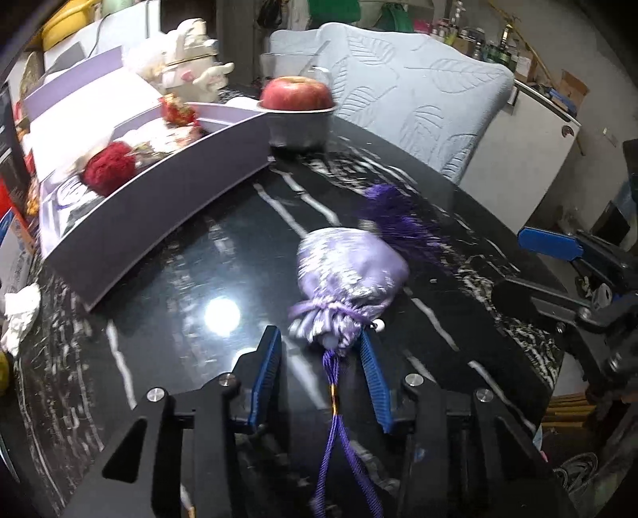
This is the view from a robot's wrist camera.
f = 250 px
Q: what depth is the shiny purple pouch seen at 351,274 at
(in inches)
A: 4.7
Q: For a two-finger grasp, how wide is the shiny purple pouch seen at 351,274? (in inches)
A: 2.0
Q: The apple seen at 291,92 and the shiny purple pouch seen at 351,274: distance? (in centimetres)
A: 19.4
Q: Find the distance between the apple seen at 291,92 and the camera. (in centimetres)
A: 19.3
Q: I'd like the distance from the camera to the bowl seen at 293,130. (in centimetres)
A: 22.0
